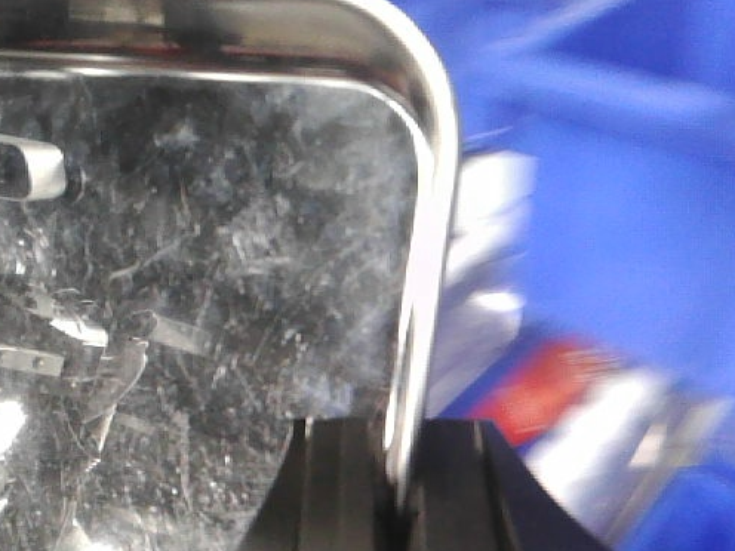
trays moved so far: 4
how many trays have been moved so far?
4 trays

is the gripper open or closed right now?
looks closed, on the metal rim

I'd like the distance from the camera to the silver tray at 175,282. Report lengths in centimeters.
About 15.6 cm from the camera.

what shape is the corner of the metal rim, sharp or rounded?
rounded

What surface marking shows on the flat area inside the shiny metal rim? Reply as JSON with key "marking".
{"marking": "scratches and smudges"}

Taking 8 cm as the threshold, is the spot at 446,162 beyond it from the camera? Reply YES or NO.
YES.

